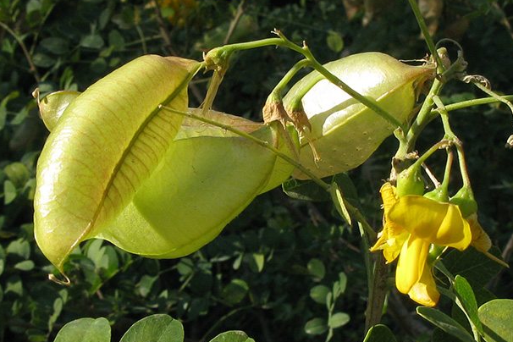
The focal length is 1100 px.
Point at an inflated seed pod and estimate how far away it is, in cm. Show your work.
Location: (107, 150)
Opposite edges: (39, 246), (171, 58)
Span in the image = √((171 - 39)² + (246 - 58)²) = 230 px
Physical span ≈ 5.6 cm
Depth = focal length · physical span / span in the image = 1100 · 5.6 / 230 = 26.8 cm
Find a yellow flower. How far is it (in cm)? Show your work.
Location: (418, 239)
Opposite edges: (419, 195), (419, 303)
Span in the image = 303 - 195 = 108 px
Physical span ≈ 2.5 cm
Depth = focal length · physical span / span in the image = 1100 · 2.5 / 108 = 25.5 cm
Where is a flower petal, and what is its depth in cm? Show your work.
Location: (432, 221)
Opposite edges: (394, 206), (470, 236)
Span in the image = √((470 - 394)² + (236 - 206)²) = 82 px
Physical span ≈ 1.9 cm
Depth = focal length · physical span / span in the image = 1100 · 1.9 / 82 = 25.5 cm
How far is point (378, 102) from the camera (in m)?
0.294
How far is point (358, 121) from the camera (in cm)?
30.2
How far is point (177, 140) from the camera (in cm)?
29.5
